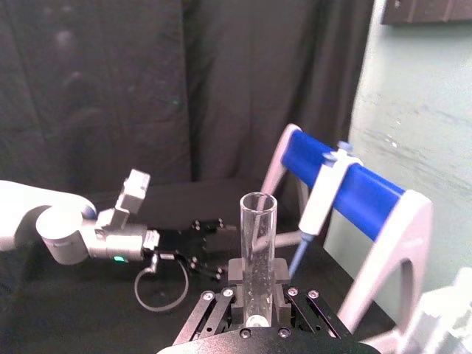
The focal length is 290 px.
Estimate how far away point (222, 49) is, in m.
0.76
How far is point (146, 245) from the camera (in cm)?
44.8
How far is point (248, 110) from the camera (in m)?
0.85
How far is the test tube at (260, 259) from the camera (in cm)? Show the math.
Physical size ≈ 1.5 cm
Edge pixels: (241, 259), (273, 259)
Size in the image = 273 − 241 = 32 px
Depth = focal length × physical size / size in the image = 290 × 1.5 / 32 = 13.6 cm
